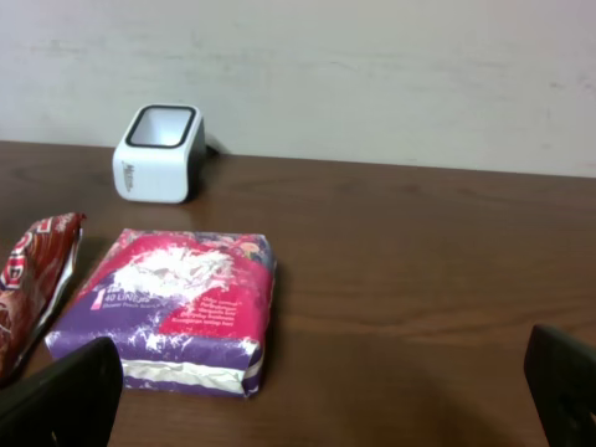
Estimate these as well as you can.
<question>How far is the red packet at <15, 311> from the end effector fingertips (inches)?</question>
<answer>The distance separating the red packet at <15, 311> from the fingertips is 10.8 inches.</answer>
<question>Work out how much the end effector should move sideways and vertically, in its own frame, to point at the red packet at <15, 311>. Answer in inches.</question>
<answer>Aligning the claw with the red packet at <15, 311> in gripper coordinates takes 8.2 inches to the left and 3.9 inches down.</answer>
